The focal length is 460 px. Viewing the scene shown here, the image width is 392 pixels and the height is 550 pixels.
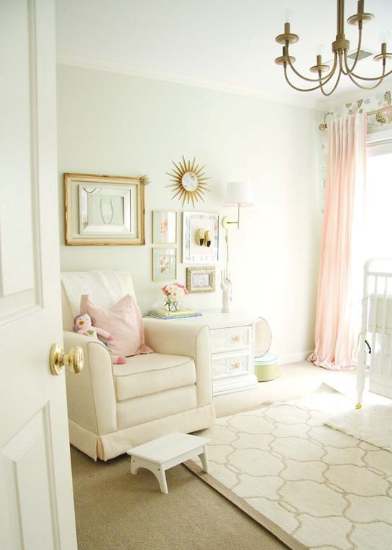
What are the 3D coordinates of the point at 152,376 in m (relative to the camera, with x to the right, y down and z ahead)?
(-0.24, 0.57, 2.57)

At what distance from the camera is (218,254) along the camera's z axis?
403cm

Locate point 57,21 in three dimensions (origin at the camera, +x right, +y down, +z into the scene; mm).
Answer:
(-847, -1549, 2781)

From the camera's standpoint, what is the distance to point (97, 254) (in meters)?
3.44

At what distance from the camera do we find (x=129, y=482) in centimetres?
229

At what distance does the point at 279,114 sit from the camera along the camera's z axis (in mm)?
4287

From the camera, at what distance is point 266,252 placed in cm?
432

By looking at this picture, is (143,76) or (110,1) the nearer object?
(110,1)

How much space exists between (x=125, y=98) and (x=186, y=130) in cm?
57

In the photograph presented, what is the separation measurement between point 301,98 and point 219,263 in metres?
1.79

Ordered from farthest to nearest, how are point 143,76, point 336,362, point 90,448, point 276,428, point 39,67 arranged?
point 336,362, point 143,76, point 276,428, point 90,448, point 39,67

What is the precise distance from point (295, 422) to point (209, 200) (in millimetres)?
1960

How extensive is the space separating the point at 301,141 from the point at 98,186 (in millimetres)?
2146

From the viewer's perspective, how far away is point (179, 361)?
9.03 feet

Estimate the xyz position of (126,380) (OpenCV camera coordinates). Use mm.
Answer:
(-371, 568, 2459)

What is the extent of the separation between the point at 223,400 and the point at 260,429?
61cm

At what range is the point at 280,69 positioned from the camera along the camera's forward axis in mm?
3576

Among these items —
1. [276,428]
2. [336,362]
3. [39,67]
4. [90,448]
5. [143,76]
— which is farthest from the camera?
[336,362]

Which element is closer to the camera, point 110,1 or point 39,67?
point 39,67

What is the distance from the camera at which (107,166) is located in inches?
135

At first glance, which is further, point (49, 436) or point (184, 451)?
point (184, 451)

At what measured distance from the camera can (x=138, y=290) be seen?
3639 mm

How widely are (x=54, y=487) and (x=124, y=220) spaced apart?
8.95 feet
